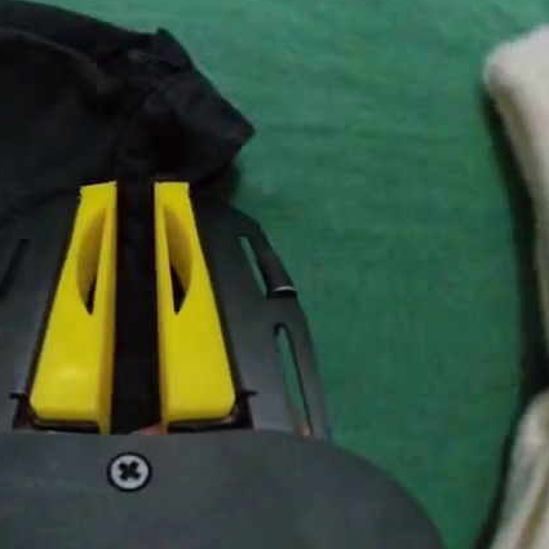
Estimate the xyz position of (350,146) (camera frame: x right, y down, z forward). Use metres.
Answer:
(0.051, -0.077, 0.224)

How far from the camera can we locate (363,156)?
0.23 m

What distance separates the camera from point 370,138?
22.8 cm

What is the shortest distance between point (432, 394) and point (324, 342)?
90 mm

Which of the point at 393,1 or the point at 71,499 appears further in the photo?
the point at 393,1

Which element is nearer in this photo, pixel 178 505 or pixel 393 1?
pixel 178 505

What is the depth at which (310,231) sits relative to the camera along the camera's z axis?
0.21 meters

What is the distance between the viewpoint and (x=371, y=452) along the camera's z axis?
0.22 metres

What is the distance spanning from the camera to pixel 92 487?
45mm

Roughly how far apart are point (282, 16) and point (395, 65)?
0.09 metres

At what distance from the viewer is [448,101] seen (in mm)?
250

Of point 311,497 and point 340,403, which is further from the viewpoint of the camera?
point 340,403

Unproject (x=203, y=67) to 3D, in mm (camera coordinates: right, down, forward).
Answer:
(-38, -128, 200)

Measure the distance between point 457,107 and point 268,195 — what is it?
0.17 meters

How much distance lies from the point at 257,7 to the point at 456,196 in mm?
191

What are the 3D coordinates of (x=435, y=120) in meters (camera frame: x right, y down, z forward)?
(0.124, -0.101, 0.245)

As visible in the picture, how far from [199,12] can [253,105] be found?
8.1 cm

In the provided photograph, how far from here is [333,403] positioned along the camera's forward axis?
0.706 ft

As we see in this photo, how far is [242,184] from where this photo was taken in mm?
203

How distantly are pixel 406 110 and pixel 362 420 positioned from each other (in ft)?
0.65

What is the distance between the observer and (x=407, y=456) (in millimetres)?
231
